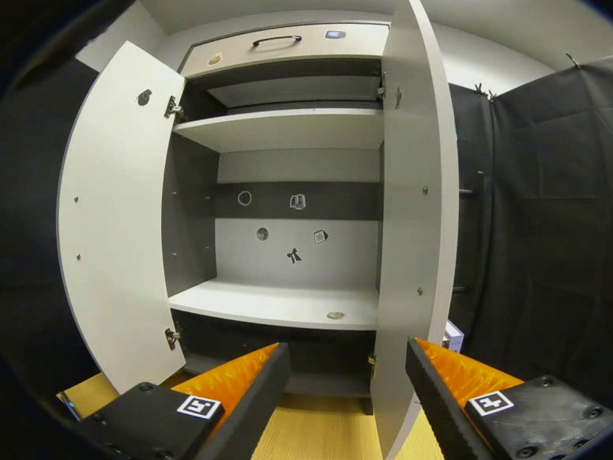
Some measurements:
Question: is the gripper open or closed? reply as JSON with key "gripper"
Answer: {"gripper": "open"}

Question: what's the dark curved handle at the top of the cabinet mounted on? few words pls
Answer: the light-coloured drawer front

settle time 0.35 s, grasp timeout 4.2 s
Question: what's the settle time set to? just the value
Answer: 0.35 s

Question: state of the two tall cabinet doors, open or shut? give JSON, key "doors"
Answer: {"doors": "open"}

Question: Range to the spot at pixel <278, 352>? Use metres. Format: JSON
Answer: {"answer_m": 0.132}

